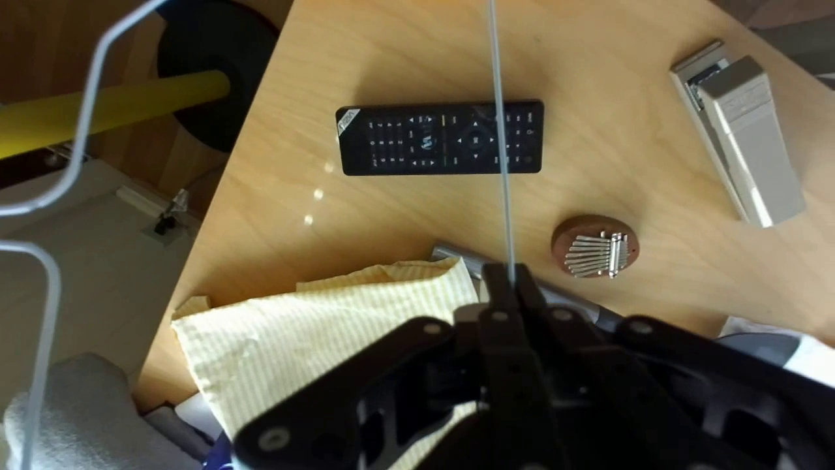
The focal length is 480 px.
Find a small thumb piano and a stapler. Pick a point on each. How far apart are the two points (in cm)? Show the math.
Small thumb piano: at (595, 244), depth ≈ 40.0 cm
Stapler: at (749, 130), depth ≈ 31.1 cm
Offset in the image plane ≈ 10.2 cm
Depth offset = 40.0 − 31.1 = 8.9 cm
Total distance = √(offset in the image plane² + depth offset²) = √(10.2² + 8.9²) = 13.5 cm
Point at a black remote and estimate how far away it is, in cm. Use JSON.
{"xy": [440, 160], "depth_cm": 38.4}
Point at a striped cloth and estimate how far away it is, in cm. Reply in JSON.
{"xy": [312, 333], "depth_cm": 48.1}
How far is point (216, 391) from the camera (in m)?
0.495
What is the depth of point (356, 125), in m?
0.383
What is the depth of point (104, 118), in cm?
81.7
